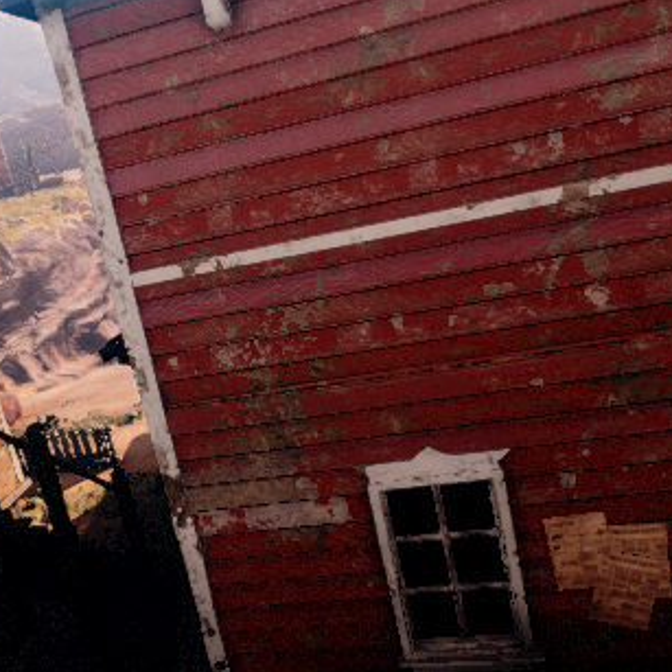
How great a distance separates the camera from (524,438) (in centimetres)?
510

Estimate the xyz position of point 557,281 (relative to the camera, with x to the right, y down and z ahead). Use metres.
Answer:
(1.42, -0.37, 4.78)

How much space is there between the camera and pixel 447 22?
14.4ft

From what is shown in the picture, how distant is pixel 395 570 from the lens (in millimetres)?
5452

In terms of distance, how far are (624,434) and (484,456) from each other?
35.8 inches

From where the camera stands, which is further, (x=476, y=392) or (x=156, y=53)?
(x=476, y=392)

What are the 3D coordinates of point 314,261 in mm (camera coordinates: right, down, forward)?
(-167, -527, 4877)

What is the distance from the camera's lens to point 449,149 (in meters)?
4.60

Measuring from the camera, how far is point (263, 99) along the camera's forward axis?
462 cm

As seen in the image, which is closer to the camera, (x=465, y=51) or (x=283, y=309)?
(x=465, y=51)

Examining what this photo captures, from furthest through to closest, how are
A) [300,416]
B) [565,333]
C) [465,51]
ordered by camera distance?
1. [300,416]
2. [565,333]
3. [465,51]

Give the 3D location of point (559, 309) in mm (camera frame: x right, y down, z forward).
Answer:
(1440, -188, 4830)

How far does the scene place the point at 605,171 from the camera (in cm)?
457

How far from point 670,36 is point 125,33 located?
3432 mm

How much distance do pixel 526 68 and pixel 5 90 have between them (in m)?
73.3

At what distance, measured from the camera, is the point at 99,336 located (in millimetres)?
26705

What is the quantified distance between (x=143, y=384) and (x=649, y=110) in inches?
152

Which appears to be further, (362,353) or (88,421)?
(88,421)

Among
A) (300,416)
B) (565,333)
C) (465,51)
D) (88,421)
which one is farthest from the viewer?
(88,421)

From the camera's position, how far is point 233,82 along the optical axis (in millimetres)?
4594

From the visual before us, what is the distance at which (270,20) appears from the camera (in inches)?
176

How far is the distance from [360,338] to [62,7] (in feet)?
10.2

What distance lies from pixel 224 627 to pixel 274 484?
1354mm
